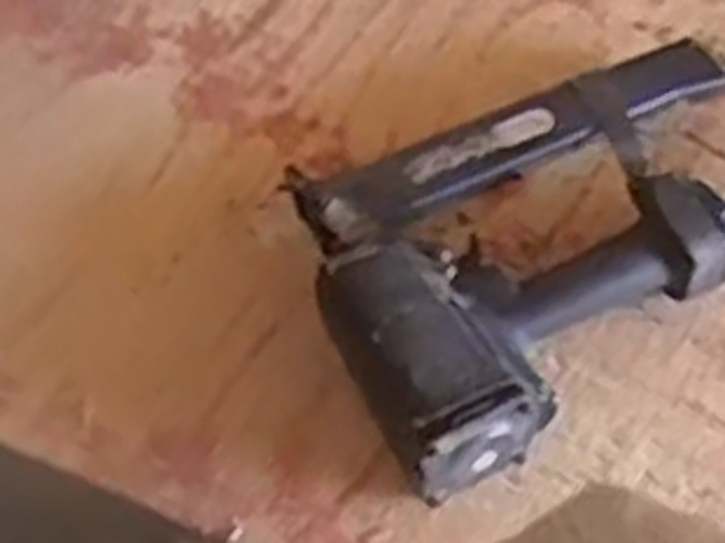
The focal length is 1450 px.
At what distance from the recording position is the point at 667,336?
2.939 feet

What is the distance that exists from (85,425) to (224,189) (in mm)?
179

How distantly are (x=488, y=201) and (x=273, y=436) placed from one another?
197 mm

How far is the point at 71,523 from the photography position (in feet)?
1.407

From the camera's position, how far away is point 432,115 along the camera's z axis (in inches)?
38.64

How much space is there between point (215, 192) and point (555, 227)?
0.714 ft

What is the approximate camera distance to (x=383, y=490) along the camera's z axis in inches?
33.27

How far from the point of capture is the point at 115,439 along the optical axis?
0.859m

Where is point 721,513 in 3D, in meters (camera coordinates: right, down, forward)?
(0.213, 0.144, 0.840)

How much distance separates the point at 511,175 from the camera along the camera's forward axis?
90.6 cm

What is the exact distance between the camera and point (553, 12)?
1.043m

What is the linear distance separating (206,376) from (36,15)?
0.323 metres

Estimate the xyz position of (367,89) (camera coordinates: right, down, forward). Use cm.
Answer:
(0.4, -12.1, 99.0)

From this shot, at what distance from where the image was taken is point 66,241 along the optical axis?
0.943 m

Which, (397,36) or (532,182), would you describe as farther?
(397,36)

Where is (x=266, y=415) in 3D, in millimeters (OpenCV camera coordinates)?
(-55, 85, 861)

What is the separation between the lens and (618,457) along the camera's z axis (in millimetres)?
853

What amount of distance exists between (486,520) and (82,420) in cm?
24.0

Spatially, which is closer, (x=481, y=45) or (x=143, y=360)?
(x=143, y=360)

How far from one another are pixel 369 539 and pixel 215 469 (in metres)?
0.098

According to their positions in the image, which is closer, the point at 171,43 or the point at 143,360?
the point at 143,360
